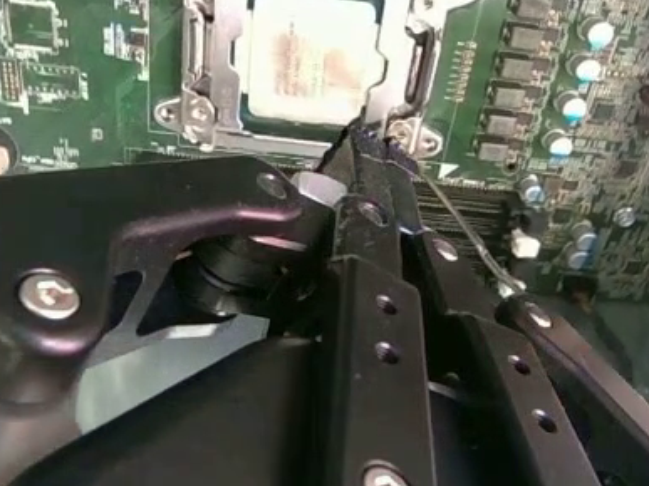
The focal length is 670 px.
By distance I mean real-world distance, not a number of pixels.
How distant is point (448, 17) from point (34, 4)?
0.135 metres

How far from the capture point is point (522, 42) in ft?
0.694

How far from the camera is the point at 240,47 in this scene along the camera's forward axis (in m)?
0.212

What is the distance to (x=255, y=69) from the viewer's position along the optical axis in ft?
0.704

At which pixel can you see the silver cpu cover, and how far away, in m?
(222, 39), 0.210 m

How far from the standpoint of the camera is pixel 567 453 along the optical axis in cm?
8.0

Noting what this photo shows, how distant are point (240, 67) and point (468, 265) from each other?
0.399ft

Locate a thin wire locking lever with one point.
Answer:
[467,225]

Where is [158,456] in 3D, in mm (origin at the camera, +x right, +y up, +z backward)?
(-16, -20, -64)

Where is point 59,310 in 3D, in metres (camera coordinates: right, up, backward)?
(-0.027, -0.007, -0.068)

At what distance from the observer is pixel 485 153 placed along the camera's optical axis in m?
0.236

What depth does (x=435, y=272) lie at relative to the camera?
11.7 centimetres

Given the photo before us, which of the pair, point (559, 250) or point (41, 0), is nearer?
point (41, 0)

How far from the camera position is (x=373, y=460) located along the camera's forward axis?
6.6 cm

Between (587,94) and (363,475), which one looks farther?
(587,94)

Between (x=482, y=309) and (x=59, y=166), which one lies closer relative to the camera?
(x=482, y=309)

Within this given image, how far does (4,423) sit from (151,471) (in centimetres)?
1.7

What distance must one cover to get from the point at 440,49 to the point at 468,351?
148mm

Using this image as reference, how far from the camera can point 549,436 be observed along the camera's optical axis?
8.2cm
